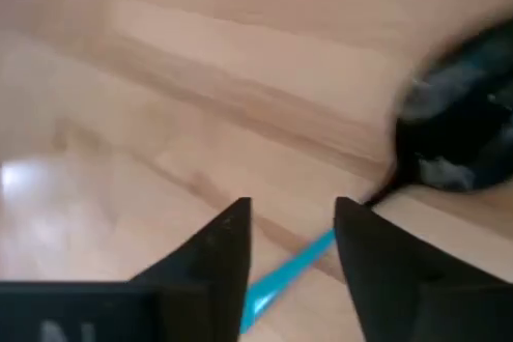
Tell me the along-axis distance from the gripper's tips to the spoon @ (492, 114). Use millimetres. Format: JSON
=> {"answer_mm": 10}
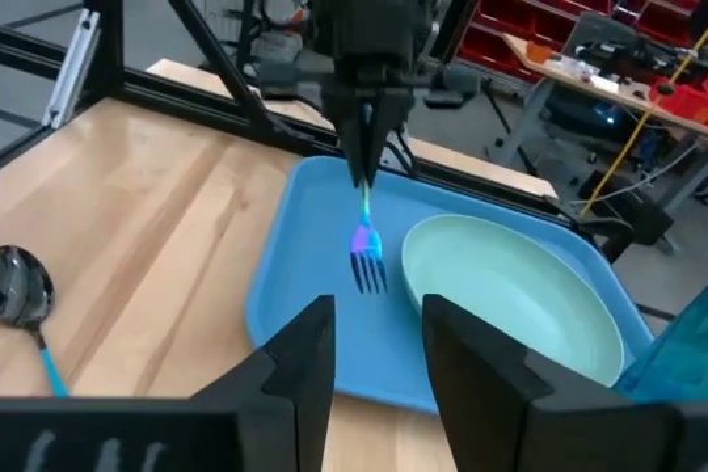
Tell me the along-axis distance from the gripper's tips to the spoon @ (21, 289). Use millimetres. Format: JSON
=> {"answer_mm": 163}
